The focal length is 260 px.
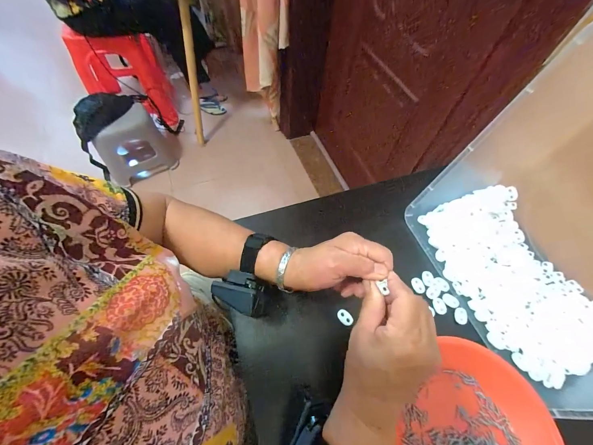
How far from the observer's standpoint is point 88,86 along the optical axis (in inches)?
48.20

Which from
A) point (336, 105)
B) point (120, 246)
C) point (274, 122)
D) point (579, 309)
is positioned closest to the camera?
point (120, 246)

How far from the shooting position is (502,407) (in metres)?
0.31

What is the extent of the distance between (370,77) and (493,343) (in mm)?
1227

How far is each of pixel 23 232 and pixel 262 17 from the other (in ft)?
3.89

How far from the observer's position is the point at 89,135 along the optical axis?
3.840ft

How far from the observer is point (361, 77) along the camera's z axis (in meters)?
1.25

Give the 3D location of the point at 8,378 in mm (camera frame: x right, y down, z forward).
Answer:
(-161, 88, 146)

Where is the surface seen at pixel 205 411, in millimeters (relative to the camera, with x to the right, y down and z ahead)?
(-79, 163, 224)

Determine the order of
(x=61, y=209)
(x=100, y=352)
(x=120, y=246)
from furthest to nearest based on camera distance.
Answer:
1. (x=120, y=246)
2. (x=61, y=209)
3. (x=100, y=352)

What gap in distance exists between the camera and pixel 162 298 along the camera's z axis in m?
0.25

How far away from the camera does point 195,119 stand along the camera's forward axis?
1.60m

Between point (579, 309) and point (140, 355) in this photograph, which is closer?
point (140, 355)

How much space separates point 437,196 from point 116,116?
1.37m

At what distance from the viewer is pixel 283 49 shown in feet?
3.74

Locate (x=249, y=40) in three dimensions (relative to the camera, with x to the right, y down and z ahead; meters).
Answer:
(-0.206, -0.797, 1.141)

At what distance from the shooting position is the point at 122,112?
3.922ft

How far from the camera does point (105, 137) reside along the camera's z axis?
1212mm

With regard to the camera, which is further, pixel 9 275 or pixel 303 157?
pixel 303 157

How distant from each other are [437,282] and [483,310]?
65 mm

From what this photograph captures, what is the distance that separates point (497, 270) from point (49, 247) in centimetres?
53.1

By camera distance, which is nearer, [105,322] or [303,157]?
[105,322]

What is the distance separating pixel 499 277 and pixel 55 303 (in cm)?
51.3
